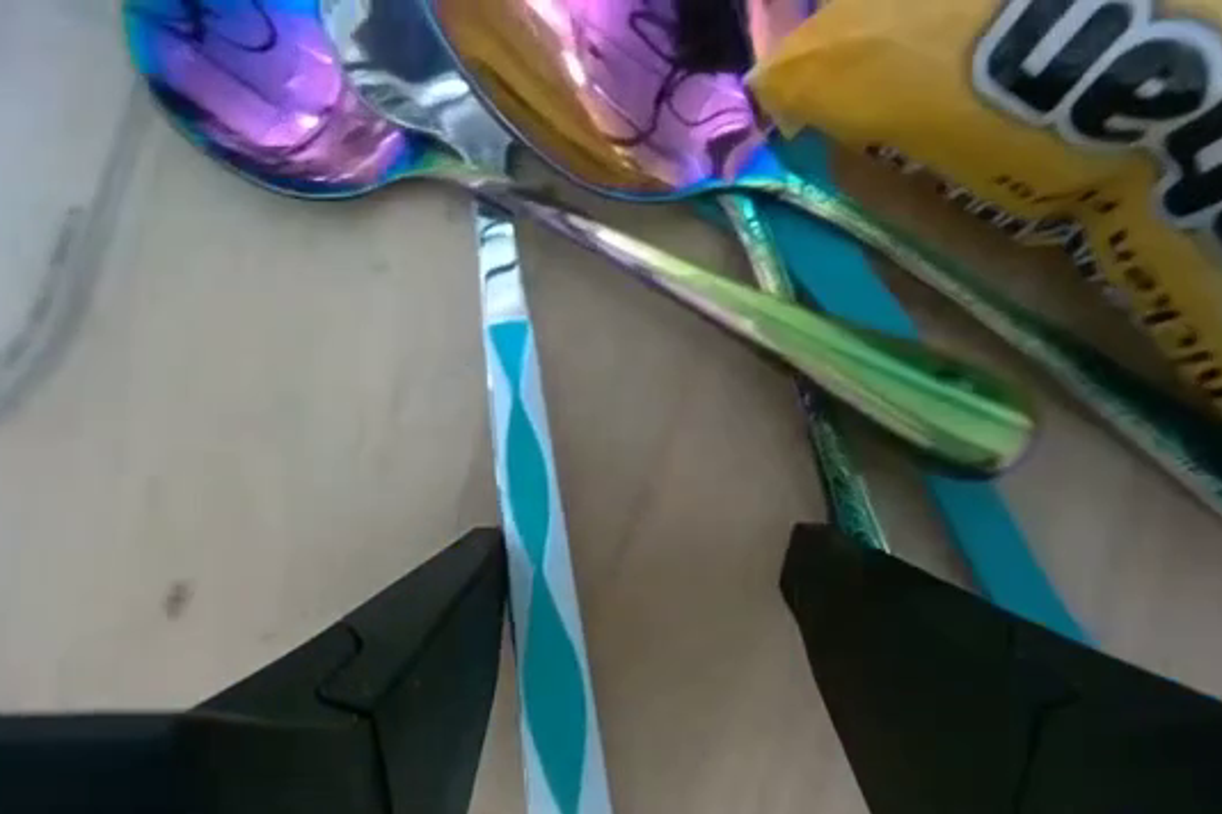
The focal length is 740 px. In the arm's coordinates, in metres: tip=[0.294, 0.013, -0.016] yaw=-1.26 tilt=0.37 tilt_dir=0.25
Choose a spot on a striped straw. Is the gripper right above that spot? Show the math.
Striped straw: at (522, 467)
Where the gripper would land: (644, 548)
Offset right in the image: about -0.018 m
Offset up in the image: about 0.013 m
Image right, in the arm's axes = (cos(yaw), sin(yaw)) = (cos(-1.26), sin(-1.26)) = (0.306, -0.952)
Image up, in the arm's axes = (-sin(yaw), cos(yaw)) = (0.952, 0.306)
Move = offset right * image right + offset up * image up = -0.018 * (0.306, -0.952) + 0.013 * (0.952, 0.306) = (0.007, 0.021) m
Goal = tip + move = (0.294, 0.013) + (0.007, 0.021) = (0.301, 0.034) m
Distance to move = sqrt(0.007^2 + 0.021^2) = 0.022 m
Lined up (within 0.02 m)? 0.022 >= 0.02, so no
